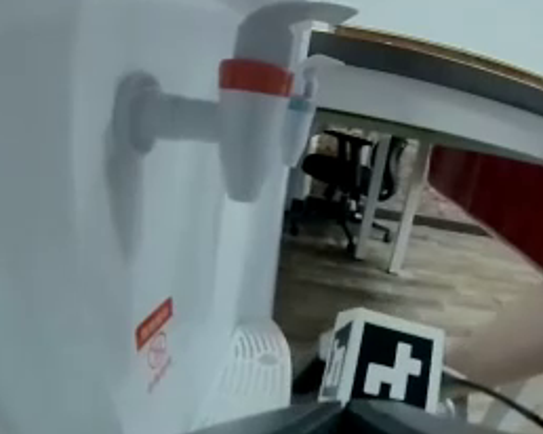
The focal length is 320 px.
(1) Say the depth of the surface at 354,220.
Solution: ~167.9 centimetres
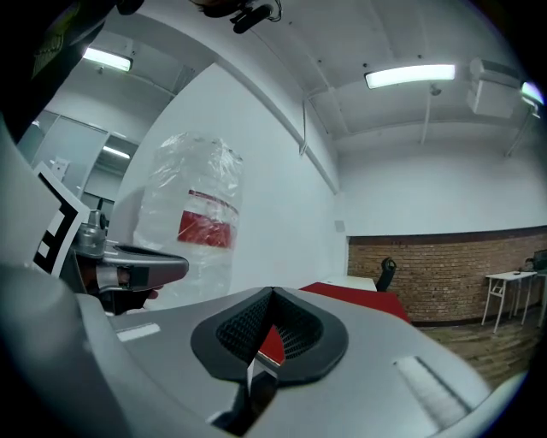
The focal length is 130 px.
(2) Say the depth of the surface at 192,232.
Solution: ~21.2 centimetres
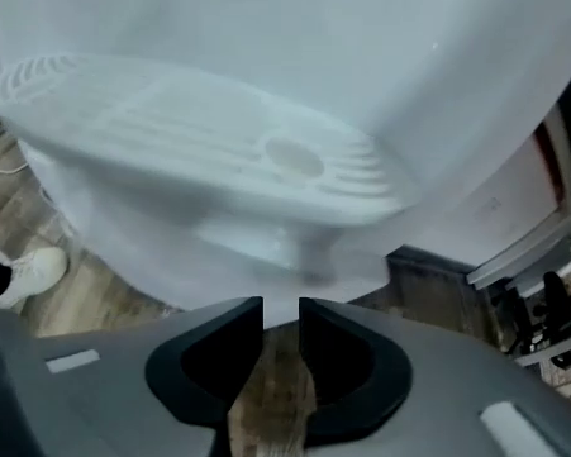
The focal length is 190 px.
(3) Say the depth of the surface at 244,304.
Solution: ~10.5 centimetres
